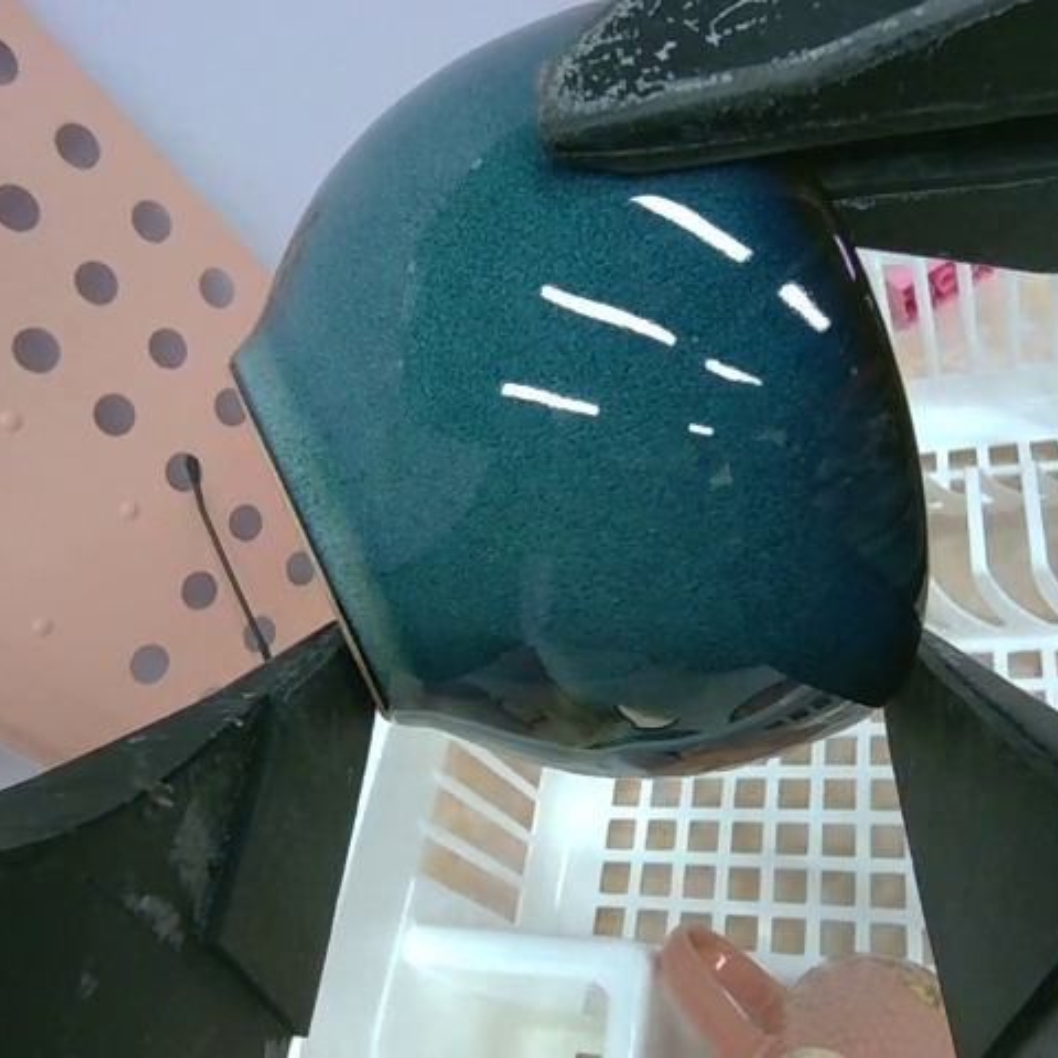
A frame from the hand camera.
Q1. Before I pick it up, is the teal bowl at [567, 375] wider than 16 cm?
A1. No.

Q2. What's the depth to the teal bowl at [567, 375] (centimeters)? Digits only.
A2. 10.3

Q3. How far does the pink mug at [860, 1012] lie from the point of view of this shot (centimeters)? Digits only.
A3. 27.7

